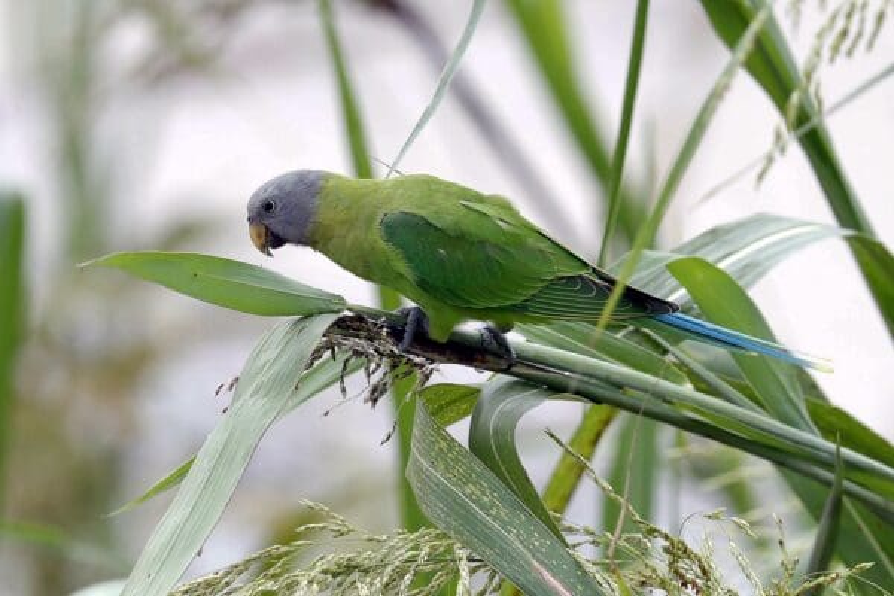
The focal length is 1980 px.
<question>How about the green leaf tip at x=224, y=283, does it exceed 0.8 cm across?
a. No
b. Yes</question>
<answer>b. Yes</answer>
<question>Length of the parakeet at x=458, y=255?
a. 30 cm
b. 17 cm
c. 54 cm</question>
<answer>a. 30 cm</answer>
<question>What is the longest measurement of the green leaf tip at x=224, y=283?
a. 11 cm
b. 7 cm
c. 4 cm
d. 17 cm</question>
<answer>a. 11 cm</answer>
